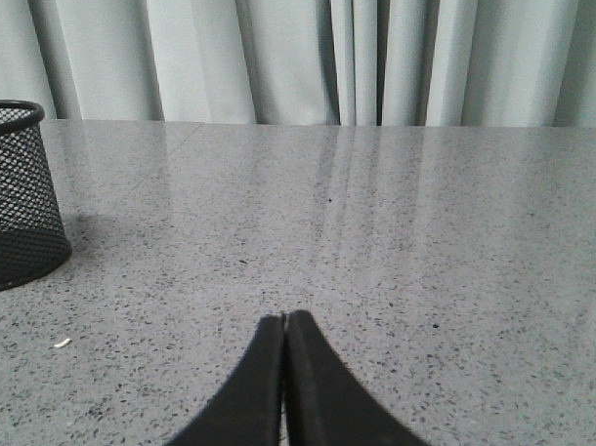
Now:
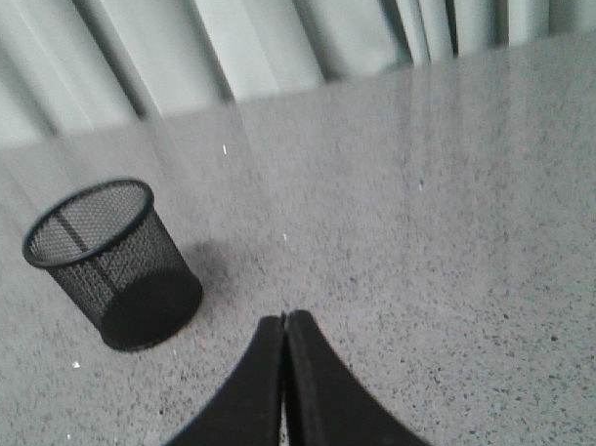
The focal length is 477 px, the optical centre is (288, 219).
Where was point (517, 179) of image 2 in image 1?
[418, 209]
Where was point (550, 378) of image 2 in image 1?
[428, 356]
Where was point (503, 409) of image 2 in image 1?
[376, 378]
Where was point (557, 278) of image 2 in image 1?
[444, 281]
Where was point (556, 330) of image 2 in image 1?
[439, 319]
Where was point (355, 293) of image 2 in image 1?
[242, 272]
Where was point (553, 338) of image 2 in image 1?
[435, 325]
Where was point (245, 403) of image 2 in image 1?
on the gripper
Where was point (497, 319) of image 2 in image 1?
[382, 306]
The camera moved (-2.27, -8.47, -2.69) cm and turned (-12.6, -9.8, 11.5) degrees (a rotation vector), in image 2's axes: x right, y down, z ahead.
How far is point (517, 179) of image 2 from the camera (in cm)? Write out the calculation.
Match in image 1: (418, 209)
Lens distortion: small
Corrected for the turn = (418, 209) rotated by (12.6, 9.8, -11.5) degrees = (501, 60)
Shift in y = 60 - 179 = -119 px
Pixels from centre = 60 - 219 = -159 px
Depth = (focal length * move down - pixels from centre * move ahead) / shift = (477 * (-8.47) - (-159) * (-2.69)) / (-119) = (-4040.19 - 427.71) / (-119) = -4467.9 / (-119) = 37.5 cm
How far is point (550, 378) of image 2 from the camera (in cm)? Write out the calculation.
Match in image 1: (428, 356)
Lens distortion: small
Corrected for the turn = (428, 356) rotated by (12.6, 9.8, -11.5) degrees = (531, 214)
Shift in y = 214 - 378 = -164 px
Pixels from centre = 214 - 219 = -5 px
Depth = (focal length * move down - pixels from centre * move ahead) / shift = (477 * (-8.47) - (-5) * (-2.69)) / (-164) = (-4040.19 - 13.45) / (-164) = -4053.64 / (-164) = 24.7 cm
